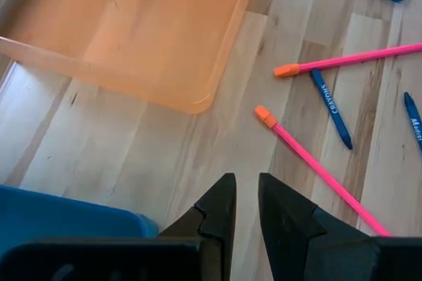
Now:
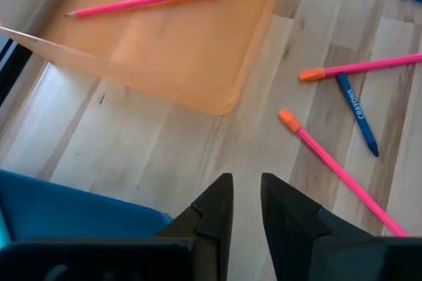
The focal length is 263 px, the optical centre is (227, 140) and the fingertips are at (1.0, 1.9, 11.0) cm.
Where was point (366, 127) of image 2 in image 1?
[340, 121]
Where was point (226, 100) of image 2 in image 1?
[202, 97]
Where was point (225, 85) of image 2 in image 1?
[200, 83]
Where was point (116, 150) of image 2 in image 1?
[89, 152]
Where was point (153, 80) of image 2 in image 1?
[126, 79]
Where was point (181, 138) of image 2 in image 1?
[158, 138]
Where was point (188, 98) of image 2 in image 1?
[163, 97]
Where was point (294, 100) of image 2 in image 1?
[269, 97]
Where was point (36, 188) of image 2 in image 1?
[3, 195]
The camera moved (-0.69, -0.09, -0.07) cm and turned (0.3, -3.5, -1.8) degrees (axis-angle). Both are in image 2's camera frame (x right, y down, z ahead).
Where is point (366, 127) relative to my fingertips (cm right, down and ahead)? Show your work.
Same point in image 1: (340, 121)
Lens distortion: small
Corrected for the turn = (340, 121) rotated by (-0.3, 3.5, 1.8) degrees = (360, 126)
Shift in x = 360 - 366 = -6 px, too small to triangulate
Depth by eye ~ 24.3 cm
Right of the camera ~ 13.0 cm
Down from the camera ~ -1.2 cm
From the fingertips = (right, down, depth) - fingertips = (13.0, -1.2, 24.3) - (1.0, 1.9, 11.0) = (12.0, -3.1, 13.3) cm
Would closing now pinch that exact spot? no
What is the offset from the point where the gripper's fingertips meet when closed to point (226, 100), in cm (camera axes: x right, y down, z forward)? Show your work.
Same point in image 1: (202, 97)
Lens distortion: small
Corrected for the turn = (202, 97) rotated by (-0.3, 3.5, 1.8) degrees = (219, 98)
Shift in x = 219 - 226 = -7 px, too small to triangulate
Depth by eye ~ 25.5 cm
Right of the camera = (x - centre x) * depth / focal length = (226 - 227) * 25.5 / 263 = -0.1 cm
Down from the camera = (y - centre y) * depth / focal length = (100 - 140) * 25.5 / 263 = -3.9 cm
From the fingertips = (right, down, depth) - fingertips = (-0.1, -3.9, 25.5) - (1.0, 1.9, 11.0) = (-1.1, -5.8, 14.5) cm
Would closing now pinch that exact spot? no
